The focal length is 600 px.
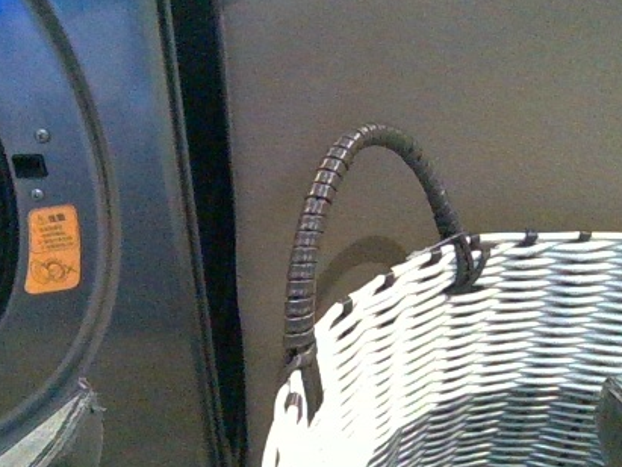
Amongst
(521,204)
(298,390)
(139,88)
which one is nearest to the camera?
(298,390)

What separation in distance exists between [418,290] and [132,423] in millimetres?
260

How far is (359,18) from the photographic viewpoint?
34.5 centimetres

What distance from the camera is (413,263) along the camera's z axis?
323 millimetres

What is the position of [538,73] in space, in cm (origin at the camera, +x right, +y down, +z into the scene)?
(13.2, -9.3, 36.1)

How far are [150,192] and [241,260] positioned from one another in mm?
87

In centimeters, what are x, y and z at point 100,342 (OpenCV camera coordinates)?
(-14.9, 7.7, 41.8)

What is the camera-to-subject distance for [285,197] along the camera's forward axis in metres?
0.399

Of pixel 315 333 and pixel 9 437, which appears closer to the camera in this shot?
pixel 315 333

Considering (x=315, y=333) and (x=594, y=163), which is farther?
(x=594, y=163)

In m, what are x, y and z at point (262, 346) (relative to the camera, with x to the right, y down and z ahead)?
(-0.037, 0.087, 0.457)

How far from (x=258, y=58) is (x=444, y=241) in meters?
0.151

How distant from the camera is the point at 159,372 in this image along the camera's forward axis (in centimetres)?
43.3

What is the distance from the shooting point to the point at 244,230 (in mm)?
414

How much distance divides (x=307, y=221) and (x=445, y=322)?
5.96 inches

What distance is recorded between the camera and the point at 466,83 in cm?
36.3

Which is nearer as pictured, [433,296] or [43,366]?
[433,296]

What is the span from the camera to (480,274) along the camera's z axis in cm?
35.1

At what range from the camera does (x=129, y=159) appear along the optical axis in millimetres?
358

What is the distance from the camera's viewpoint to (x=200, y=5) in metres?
0.353

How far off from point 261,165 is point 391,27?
114 millimetres

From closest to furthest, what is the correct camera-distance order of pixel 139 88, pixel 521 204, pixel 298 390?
pixel 298 390 < pixel 139 88 < pixel 521 204

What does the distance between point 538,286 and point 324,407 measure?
0.171 meters
